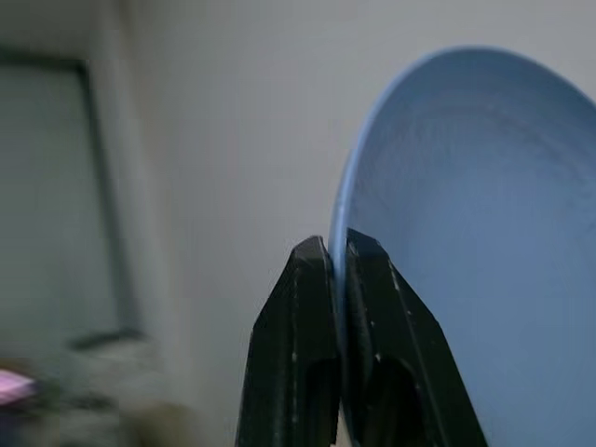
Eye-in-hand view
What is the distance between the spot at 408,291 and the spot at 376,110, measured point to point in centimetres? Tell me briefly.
I'd say 5.4 centimetres.
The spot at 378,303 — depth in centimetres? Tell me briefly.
It's roughly 6.7 centimetres from the lens.
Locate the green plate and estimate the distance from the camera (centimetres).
I can't tell, because I don't see any green plate.
